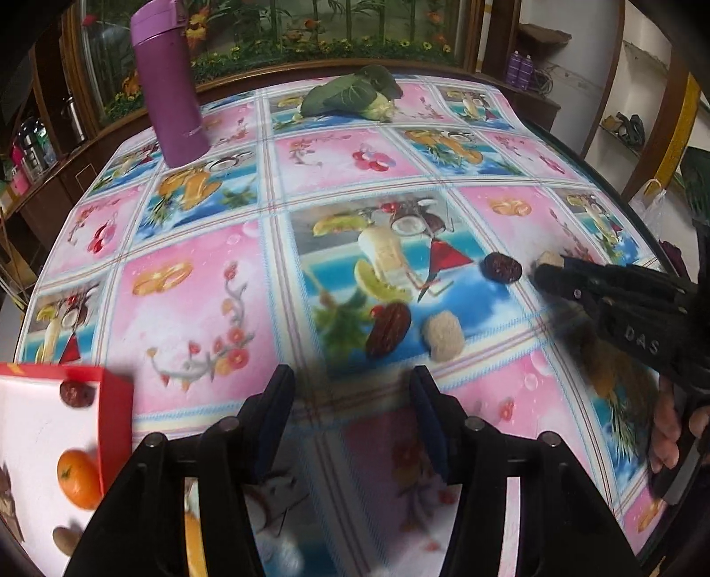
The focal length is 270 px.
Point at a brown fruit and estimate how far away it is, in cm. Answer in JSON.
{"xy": [393, 323], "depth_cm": 12.9}
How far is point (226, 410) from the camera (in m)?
0.114
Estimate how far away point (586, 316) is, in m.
0.145
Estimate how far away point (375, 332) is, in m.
0.130
